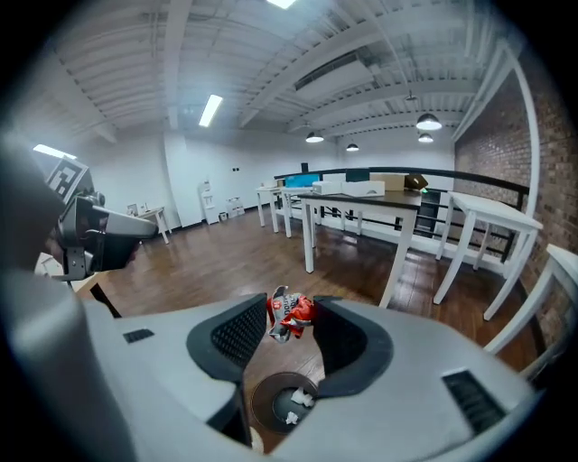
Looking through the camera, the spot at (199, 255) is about 173 centimetres away.
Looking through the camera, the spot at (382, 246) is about 150 centimetres away.
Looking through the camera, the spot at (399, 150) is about 390 centimetres away.
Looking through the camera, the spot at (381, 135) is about 418 centimetres away.
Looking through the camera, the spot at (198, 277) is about 128 centimetres away.
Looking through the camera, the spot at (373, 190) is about 67 centimetres away.
